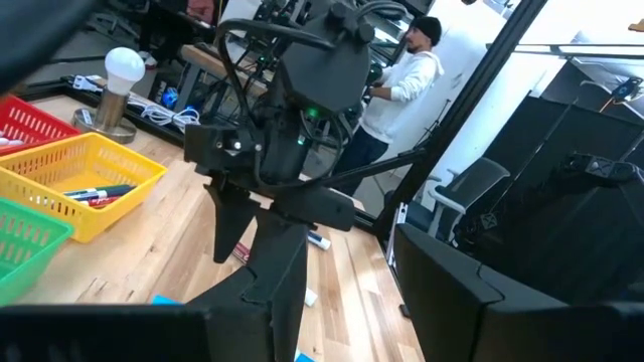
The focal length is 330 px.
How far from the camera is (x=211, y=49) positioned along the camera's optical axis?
199.9 cm

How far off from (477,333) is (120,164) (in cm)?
51.0

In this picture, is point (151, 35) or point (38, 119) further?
point (151, 35)

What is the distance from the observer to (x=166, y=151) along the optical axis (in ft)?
2.080

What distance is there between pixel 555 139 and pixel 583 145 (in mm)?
208

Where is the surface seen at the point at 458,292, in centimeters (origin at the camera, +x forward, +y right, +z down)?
(6.7, 2.8, 2.2)

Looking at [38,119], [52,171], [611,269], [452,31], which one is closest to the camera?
[52,171]

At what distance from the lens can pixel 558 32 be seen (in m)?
2.992

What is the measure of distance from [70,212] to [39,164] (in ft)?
0.316

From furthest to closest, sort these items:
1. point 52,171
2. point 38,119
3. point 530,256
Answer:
point 530,256 > point 38,119 > point 52,171

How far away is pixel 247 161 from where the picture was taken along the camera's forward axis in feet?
0.858

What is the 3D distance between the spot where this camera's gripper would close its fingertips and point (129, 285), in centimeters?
32.6

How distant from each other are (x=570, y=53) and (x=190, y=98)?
10.602 ft

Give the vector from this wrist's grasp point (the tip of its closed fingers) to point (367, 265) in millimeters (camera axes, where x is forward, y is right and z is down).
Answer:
(536, 76, 143)

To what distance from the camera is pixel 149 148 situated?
1.992ft

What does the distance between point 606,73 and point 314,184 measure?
4.873 m

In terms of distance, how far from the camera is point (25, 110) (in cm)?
42.6

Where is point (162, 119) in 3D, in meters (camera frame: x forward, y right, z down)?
(0.697, -0.347, -0.140)

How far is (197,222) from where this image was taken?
0.489 m

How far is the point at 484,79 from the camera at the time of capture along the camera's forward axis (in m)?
0.666

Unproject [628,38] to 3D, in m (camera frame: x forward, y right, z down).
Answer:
(2.188, 2.059, -0.984)

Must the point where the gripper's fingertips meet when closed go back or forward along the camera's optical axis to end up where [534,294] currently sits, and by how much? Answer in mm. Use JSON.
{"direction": "back", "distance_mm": 48}

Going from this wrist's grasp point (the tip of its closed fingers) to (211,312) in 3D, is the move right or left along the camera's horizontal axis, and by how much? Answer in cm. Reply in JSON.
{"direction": "left", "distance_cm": 2.2}

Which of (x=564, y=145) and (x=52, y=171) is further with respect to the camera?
(x=564, y=145)

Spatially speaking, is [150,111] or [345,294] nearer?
[345,294]

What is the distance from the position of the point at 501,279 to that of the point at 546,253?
247.9 centimetres

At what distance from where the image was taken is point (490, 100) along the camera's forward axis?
11.875ft
